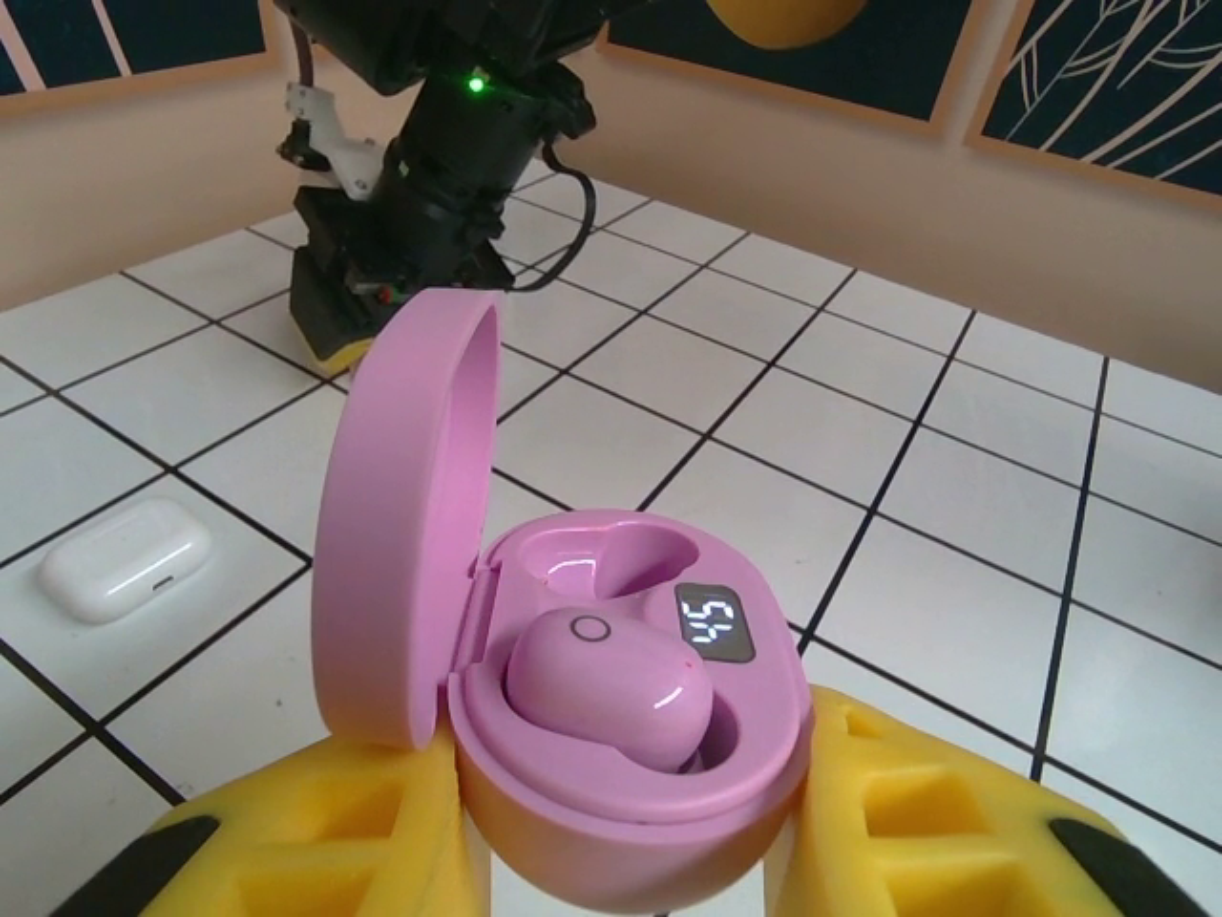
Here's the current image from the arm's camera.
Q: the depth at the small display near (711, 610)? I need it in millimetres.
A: 94 mm
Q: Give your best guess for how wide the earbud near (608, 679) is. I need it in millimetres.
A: 13 mm
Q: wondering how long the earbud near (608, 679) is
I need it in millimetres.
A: 21 mm
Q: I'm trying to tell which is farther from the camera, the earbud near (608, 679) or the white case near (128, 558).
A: the white case
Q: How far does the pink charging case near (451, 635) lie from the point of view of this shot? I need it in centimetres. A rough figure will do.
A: 8 cm
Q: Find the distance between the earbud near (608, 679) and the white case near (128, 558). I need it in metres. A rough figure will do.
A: 0.30 m
